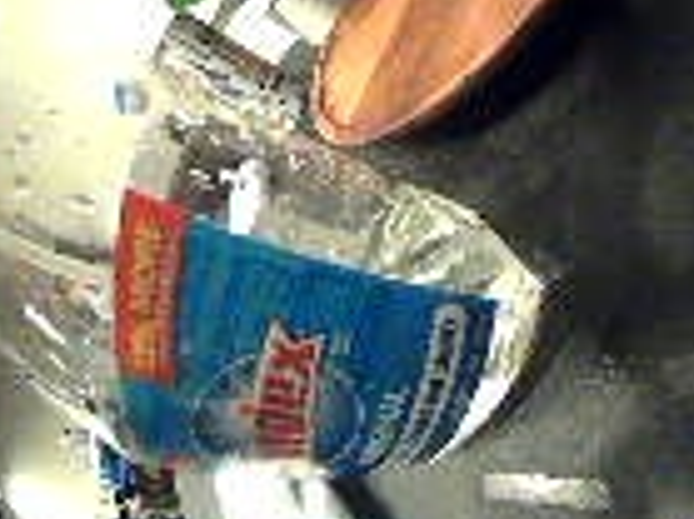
In this image, the spot at (546, 232) is behind the spot at (242, 117) by roughly 1.9 inches.
Seen from the camera, the spot at (636, 32) lies at a depth of 3.8 inches.
From the spot at (436, 291) to the spot at (526, 122) it is 4.1 inches.
The distance from the spot at (466, 67) to the spot at (546, 232) is 2.8 inches.
A string stretched from the spot at (691, 12) to the spot at (242, 117) would measure 6.2 inches.
Of the spot at (691, 12) and the spot at (526, 122), the camera is closer to the spot at (691, 12).
Measured from the camera, the spot at (466, 67) is 4.9 inches away.
The distance between the lens and the spot at (436, 291) is 3.5 inches.
